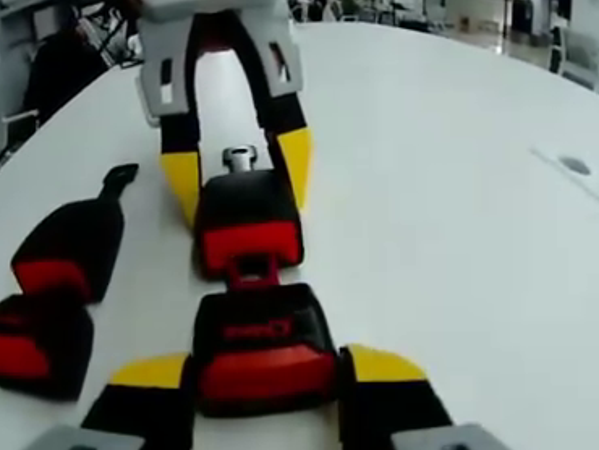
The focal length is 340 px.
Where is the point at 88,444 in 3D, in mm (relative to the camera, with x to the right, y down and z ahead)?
(-41, 47, 50)

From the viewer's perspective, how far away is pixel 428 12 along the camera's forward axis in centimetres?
501.2

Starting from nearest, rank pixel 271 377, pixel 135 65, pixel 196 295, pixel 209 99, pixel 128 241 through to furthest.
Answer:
pixel 271 377
pixel 196 295
pixel 128 241
pixel 209 99
pixel 135 65

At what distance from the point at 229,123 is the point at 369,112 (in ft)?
0.508

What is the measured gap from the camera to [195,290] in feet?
0.526

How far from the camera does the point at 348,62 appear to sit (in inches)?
23.71

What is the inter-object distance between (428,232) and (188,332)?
14.2cm

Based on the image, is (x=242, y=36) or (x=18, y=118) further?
(x=18, y=118)

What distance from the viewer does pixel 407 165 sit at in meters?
0.258

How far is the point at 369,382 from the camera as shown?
3.39 inches

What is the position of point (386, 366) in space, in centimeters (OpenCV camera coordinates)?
(2.7, 4.2, 9.4)

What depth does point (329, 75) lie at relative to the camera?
0.506 metres

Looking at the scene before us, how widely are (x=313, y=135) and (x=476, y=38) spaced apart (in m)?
6.224

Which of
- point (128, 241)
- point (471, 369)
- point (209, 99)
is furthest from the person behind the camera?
point (209, 99)

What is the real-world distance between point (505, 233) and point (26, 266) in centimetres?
27.0

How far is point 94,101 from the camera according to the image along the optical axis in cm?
49.0

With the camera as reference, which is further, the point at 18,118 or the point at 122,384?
the point at 18,118

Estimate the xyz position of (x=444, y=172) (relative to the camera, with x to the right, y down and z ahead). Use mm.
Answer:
(115, -39, 250)

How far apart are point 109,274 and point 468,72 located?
68.8 centimetres

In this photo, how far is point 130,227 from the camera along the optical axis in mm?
201

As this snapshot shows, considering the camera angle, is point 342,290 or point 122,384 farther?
point 342,290

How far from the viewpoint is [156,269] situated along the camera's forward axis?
0.563ft
